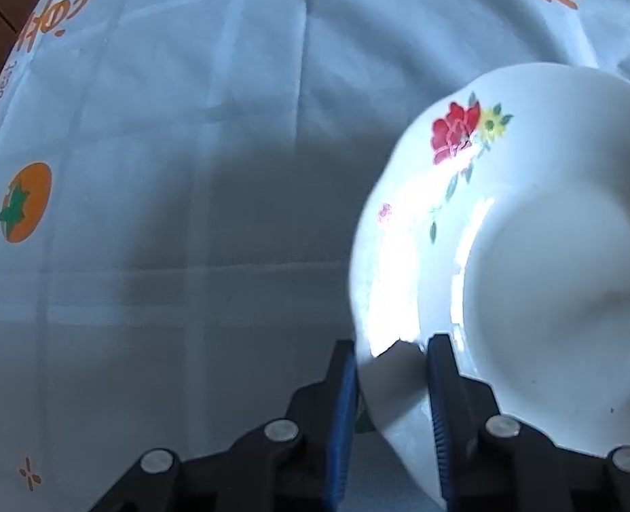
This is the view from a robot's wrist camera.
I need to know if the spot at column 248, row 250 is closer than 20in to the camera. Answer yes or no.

yes

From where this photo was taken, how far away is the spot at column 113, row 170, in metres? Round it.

0.21m

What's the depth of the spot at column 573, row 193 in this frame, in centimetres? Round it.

14cm

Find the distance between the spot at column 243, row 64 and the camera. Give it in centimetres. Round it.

21cm

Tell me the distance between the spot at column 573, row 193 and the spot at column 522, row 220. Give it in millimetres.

27mm

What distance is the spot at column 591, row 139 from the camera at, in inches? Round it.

5in

